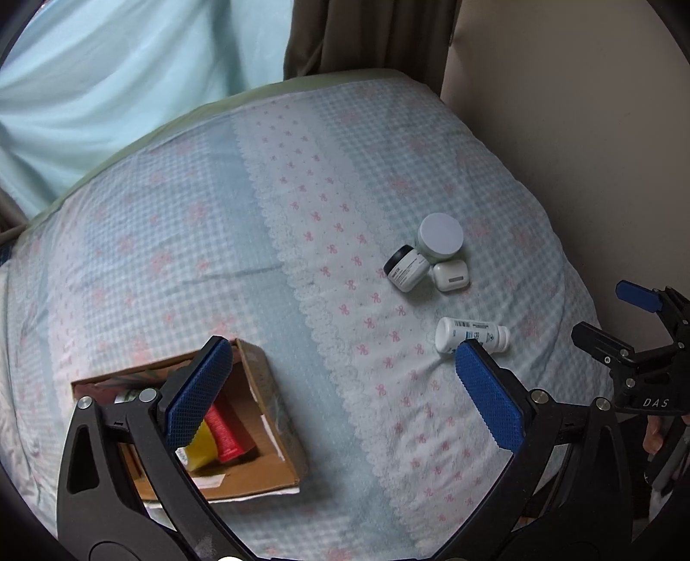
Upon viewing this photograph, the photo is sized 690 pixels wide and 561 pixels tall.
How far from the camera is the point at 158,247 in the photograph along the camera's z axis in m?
0.38

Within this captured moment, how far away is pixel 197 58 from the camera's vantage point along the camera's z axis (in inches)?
20.90

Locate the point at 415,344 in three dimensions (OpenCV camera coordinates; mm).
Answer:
(98, 112, 349)

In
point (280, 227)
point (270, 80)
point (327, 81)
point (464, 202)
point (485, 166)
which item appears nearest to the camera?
point (280, 227)

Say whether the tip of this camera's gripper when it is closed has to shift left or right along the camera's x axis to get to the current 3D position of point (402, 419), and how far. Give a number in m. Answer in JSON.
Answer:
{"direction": "right", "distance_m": 0.076}

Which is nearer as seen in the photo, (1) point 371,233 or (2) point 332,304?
(2) point 332,304

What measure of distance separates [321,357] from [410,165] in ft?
1.20

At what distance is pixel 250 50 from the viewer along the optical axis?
600mm

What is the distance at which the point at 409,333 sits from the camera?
14.00 inches

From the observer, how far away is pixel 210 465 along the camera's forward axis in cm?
24.6

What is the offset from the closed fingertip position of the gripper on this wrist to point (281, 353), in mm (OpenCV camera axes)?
(-86, 86, 208)

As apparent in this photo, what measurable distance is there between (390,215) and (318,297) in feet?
0.57

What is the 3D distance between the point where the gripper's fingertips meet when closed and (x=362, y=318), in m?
0.23

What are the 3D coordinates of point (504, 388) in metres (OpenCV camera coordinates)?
(0.055, 0.043, 0.072)

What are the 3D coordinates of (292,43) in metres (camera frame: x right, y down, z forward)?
(-0.141, -0.588, 0.517)

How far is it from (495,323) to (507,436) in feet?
1.13

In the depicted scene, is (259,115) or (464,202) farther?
(259,115)

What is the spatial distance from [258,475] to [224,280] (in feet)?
0.90

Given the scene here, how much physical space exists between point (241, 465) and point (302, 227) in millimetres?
355

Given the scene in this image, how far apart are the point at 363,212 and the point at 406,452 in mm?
365

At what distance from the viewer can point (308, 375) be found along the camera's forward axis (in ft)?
1.08

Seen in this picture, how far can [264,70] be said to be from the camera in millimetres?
692

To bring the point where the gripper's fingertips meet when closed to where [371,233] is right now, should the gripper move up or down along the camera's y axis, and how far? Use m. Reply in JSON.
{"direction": "up", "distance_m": 0.081}

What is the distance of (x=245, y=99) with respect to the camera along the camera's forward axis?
0.53 metres

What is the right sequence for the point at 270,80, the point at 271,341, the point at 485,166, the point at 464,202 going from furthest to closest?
the point at 270,80 → the point at 485,166 → the point at 464,202 → the point at 271,341

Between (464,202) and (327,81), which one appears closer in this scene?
(464,202)

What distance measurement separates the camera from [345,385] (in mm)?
325
